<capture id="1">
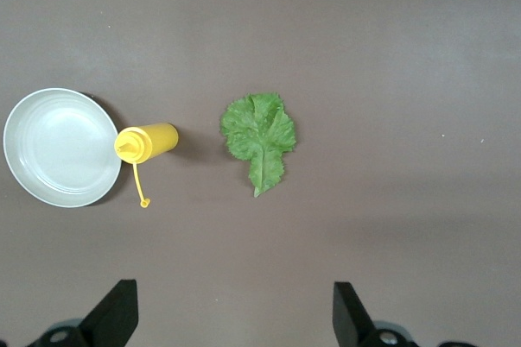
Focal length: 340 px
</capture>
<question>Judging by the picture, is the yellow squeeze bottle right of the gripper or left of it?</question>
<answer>Left.</answer>
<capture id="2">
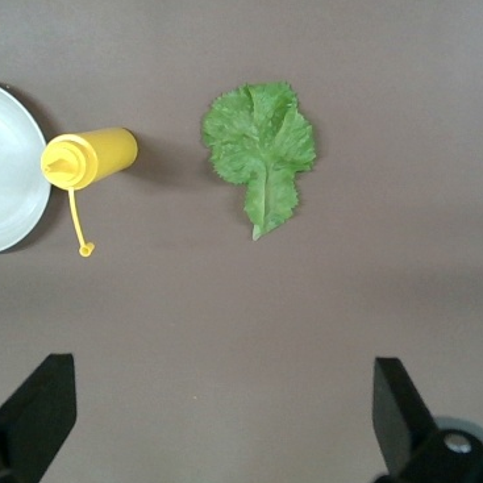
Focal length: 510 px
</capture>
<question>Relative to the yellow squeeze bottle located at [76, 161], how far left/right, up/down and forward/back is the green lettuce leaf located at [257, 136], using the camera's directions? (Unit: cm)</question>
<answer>Right by 14.7 cm / up by 3.2 cm / forward by 12.6 cm.</answer>
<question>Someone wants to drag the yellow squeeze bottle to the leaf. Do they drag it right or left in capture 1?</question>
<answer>Right.</answer>
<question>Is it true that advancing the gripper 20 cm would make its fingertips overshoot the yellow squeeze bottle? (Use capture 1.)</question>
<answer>No.</answer>
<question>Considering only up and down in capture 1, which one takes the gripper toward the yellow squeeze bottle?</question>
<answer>Up.</answer>
